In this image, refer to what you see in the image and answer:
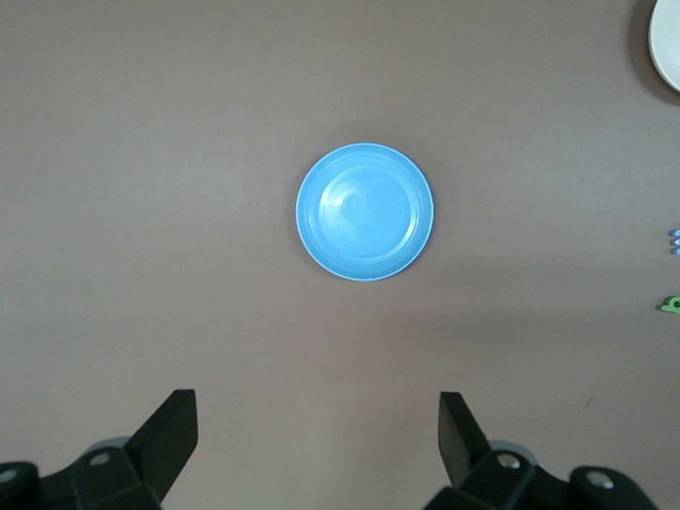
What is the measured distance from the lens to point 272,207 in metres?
0.63

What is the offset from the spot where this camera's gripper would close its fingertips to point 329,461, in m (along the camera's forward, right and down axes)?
(0.503, -0.012, 0.267)

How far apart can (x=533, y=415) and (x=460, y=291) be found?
23.3 cm

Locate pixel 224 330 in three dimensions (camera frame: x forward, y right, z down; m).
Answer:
(0.651, -0.188, 0.113)

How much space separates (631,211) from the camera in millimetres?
612

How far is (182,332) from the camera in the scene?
25.76 inches

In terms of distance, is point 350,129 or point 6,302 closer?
point 350,129

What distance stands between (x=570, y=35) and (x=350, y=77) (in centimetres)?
32.3

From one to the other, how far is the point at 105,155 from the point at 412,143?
47.1 centimetres

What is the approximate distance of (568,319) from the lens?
630 mm

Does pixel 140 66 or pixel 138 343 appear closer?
pixel 140 66

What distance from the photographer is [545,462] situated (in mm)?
653

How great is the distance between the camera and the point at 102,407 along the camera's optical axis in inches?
26.45

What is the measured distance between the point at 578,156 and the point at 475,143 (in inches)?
6.06

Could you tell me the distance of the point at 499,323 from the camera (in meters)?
0.64

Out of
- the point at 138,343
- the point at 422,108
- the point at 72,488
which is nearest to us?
the point at 72,488

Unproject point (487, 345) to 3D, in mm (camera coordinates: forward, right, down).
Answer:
(639, 224, 134)

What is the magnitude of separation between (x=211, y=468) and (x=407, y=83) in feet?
2.24

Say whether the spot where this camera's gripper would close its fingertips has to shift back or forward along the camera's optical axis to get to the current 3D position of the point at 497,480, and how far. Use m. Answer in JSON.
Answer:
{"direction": "back", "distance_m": 0.067}

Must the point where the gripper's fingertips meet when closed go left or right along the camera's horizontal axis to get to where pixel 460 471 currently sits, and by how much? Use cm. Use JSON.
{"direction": "right", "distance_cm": 4.6}

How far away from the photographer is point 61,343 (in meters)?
0.66

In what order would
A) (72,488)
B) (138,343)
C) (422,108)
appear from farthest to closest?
(138,343), (422,108), (72,488)

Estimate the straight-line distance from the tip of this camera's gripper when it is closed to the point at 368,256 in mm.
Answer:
470

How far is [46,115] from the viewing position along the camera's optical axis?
2.060ft

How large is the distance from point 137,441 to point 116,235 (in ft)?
2.01

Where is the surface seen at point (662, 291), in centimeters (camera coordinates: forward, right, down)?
(62.2, 48.6, 4.9)

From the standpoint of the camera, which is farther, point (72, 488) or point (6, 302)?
point (6, 302)
